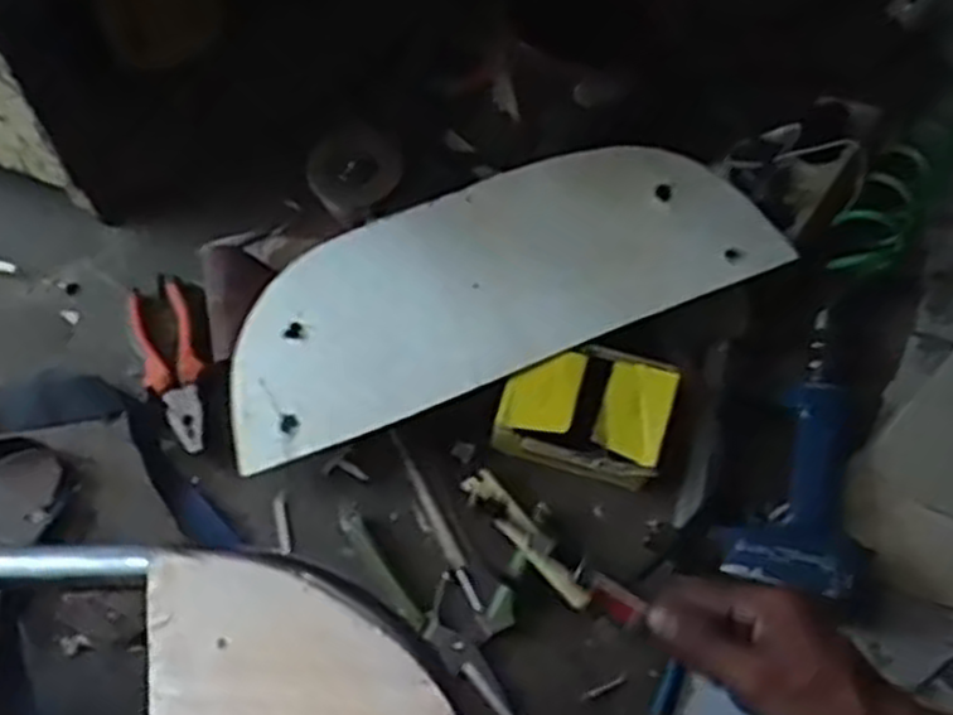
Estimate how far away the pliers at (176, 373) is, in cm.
78.5
